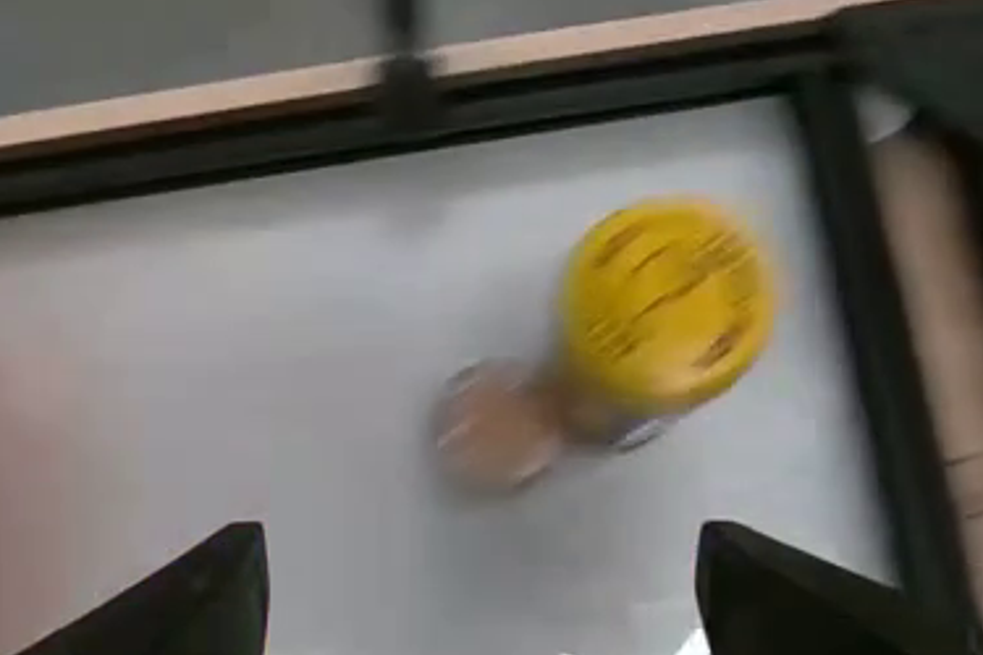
- If the box drawn around the short grey-brown jar near (494, 428) is expanded until it covers the yellow-lidded jar near (664, 307) too, which vertical edge of the box stays where it was, the left or right one?
- Left
- A person stands opposite the camera, facing it. Is 'reach right from the yellow-lidded jar near (664, 307)' the right advice for getting the short grey-brown jar near (494, 428)?
- Yes
- With y pointing up, when moving the mouse from the yellow-lidded jar near (664, 307) to the short grey-brown jar near (494, 428), is the vertical offset positive or negative?
- Negative
